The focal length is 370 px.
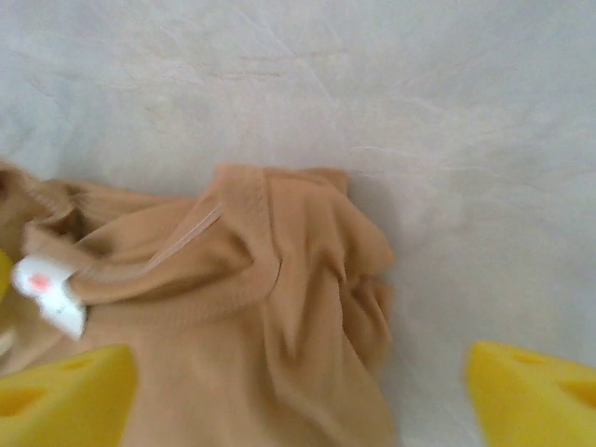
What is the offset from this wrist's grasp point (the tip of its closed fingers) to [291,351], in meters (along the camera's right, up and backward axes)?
(-0.002, -0.008, -0.030)

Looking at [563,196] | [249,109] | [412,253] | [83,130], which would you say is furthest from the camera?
[83,130]

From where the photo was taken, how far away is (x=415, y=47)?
0.410ft

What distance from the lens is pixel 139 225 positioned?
0.15m

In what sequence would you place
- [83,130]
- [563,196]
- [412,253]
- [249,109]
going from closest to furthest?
1. [563,196]
2. [412,253]
3. [249,109]
4. [83,130]

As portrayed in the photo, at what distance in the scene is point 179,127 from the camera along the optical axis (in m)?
0.18

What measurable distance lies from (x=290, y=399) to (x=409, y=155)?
0.307 ft

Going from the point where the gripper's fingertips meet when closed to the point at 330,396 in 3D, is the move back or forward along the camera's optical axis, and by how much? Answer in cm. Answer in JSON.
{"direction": "forward", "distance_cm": 3.1}

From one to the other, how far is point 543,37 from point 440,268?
78mm

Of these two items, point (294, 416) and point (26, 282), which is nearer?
point (294, 416)

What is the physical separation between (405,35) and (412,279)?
86mm

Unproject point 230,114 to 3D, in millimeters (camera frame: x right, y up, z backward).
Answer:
(-28, 49, -162)

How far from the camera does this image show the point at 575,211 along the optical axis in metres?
0.11

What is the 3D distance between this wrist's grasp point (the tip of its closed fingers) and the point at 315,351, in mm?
33

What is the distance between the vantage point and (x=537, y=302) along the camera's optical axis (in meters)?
0.12

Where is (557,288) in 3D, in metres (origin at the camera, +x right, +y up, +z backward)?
(0.082, -0.020, -0.113)

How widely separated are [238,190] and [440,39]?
3.32 inches

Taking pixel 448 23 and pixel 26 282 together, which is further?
pixel 26 282

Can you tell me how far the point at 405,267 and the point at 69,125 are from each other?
205 millimetres

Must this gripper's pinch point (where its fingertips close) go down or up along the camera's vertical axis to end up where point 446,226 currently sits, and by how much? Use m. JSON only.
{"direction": "up", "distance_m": 0.034}

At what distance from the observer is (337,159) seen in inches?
5.58

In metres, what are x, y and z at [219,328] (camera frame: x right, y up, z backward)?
(-0.027, -0.038, -0.134)

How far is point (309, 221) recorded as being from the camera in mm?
122

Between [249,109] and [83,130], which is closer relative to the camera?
[249,109]

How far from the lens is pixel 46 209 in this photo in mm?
176

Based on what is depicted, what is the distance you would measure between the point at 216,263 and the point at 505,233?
0.322 ft

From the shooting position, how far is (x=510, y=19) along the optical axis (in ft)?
0.37
